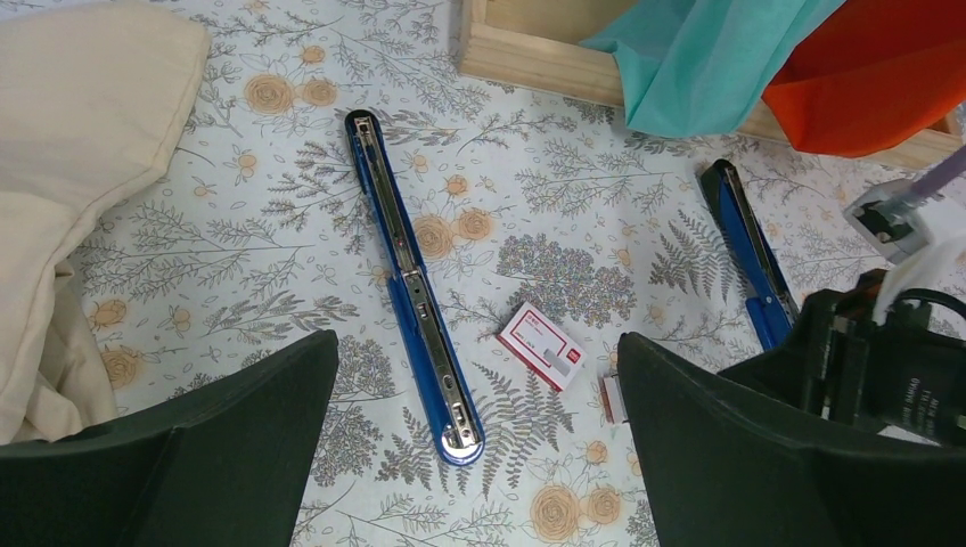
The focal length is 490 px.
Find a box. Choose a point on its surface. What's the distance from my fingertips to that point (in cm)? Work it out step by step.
Where the fingertips would meet: at (478, 340), depth ≈ 14.9 cm
Box: at (531, 336), depth ≈ 39.3 cm
Forward = object depth - fingertip depth = 39.3 - 14.9 = 24.4 cm
Right of the fingertips ≈ 3.9 cm
Down from the fingertips ≈ 2.8 cm
Total distance = √(forward² + right² + down²) = √(24.4² + 3.9² + 2.8²) = 24.9 cm
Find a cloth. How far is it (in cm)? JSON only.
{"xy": [101, 62], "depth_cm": 36.5}
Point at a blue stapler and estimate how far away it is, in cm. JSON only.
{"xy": [772, 310], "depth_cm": 45.0}
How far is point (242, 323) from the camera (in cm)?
35.4
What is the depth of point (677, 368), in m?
0.109
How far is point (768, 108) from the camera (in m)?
0.493
